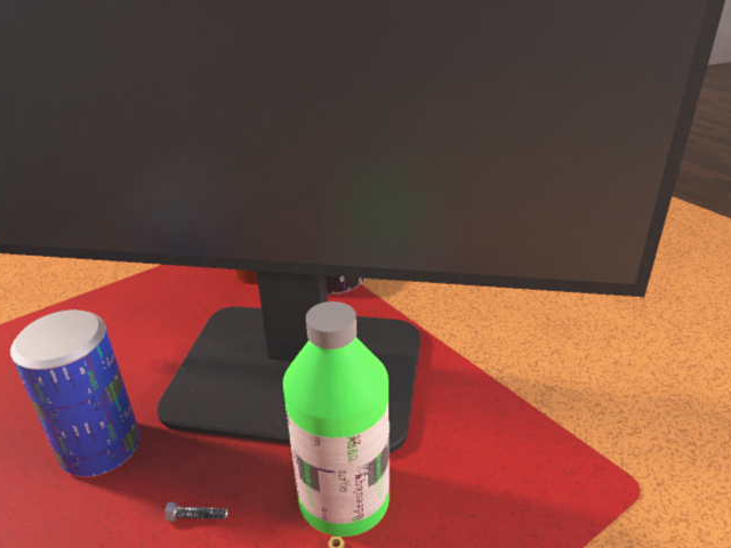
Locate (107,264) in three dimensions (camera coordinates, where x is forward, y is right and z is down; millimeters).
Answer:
(748, -321, -12)

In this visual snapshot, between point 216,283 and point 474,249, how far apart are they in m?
0.35

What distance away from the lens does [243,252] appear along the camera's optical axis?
500mm

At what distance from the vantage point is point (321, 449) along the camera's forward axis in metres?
0.38

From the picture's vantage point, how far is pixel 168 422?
512 millimetres

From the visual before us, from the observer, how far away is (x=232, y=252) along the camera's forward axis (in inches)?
19.75

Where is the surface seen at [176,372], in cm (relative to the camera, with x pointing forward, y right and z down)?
(56.3, -17.6, 9.2)

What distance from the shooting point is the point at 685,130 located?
0.40m

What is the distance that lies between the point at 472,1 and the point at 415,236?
6.56 inches

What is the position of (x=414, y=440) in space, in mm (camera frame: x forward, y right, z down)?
(504, 39, 135)

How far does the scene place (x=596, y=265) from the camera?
0.46 metres

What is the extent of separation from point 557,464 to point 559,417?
2.03 inches

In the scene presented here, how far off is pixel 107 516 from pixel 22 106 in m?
0.32

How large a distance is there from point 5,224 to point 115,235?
107 millimetres

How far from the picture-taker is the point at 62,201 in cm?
50.1

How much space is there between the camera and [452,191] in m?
0.44

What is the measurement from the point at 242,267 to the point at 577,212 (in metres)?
0.26

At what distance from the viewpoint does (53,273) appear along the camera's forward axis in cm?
73.4

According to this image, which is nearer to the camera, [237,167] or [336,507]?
[336,507]
